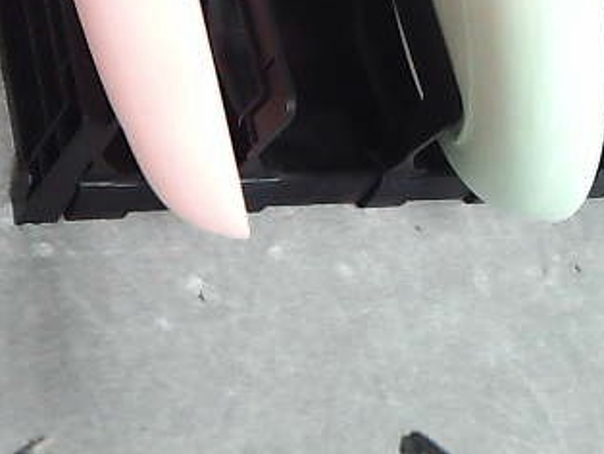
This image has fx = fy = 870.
the spot at [47, 110] distance from viewpoint:
11.0 inches.
the spot at [189, 239] distance from viewpoint:
13.8 inches.
the spot at [591, 291] distance from viewpoint:
18.2 inches.
the spot at [43, 6] distance from viewpoint:
11.0 inches.
the spot at [520, 385] distance from viewpoint:
16.2 inches.
